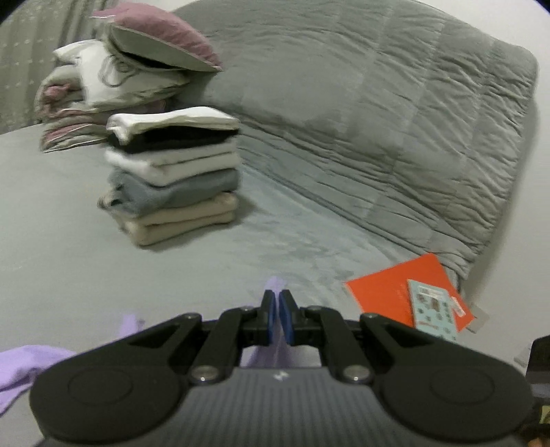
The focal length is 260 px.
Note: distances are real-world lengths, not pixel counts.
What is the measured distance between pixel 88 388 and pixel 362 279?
37.0 centimetres

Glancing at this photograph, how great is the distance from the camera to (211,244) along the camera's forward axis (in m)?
0.38

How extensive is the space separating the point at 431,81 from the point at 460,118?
107 millimetres

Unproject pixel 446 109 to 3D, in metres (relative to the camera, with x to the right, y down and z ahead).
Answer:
(0.354, -0.266, 0.408)

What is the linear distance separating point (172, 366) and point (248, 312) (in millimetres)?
45

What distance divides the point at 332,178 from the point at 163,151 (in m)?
0.38

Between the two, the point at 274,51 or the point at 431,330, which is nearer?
the point at 431,330

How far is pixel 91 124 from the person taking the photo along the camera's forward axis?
0.62m

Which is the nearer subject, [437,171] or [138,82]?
[437,171]

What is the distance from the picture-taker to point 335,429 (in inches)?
1.58

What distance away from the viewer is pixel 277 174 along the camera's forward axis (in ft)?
2.01

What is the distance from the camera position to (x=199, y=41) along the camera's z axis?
0.59 metres

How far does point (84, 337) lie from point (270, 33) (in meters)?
0.86

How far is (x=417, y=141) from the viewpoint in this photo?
0.44 meters

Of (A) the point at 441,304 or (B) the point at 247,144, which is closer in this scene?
(A) the point at 441,304

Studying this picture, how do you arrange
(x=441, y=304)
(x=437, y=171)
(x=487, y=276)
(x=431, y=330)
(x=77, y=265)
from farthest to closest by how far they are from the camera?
(x=487, y=276) → (x=437, y=171) → (x=441, y=304) → (x=431, y=330) → (x=77, y=265)

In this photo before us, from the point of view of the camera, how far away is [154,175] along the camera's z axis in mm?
303

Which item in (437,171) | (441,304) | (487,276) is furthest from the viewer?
(487,276)

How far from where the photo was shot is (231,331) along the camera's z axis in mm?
83

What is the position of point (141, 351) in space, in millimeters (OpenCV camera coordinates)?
(-42, 35, 63)

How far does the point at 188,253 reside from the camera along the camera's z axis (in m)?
0.35

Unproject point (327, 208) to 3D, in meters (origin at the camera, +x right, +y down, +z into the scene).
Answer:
(0.103, -0.057, 0.549)

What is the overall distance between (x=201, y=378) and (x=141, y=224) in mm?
316
